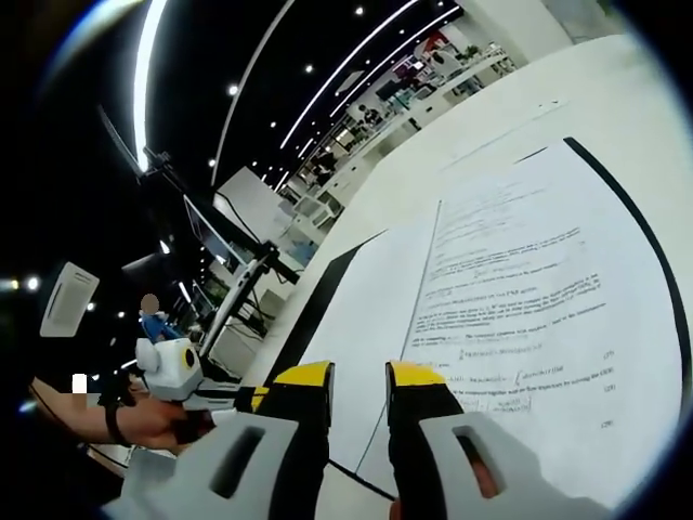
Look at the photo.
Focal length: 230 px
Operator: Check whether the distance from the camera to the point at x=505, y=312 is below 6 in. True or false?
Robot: true
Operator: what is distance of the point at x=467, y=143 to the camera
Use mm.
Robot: 355 mm
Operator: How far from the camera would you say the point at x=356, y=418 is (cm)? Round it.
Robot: 15 cm
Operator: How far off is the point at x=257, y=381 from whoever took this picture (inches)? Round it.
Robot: 15 in
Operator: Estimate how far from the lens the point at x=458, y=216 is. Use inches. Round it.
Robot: 9 in
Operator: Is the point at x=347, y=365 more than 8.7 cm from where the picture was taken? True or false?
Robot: true
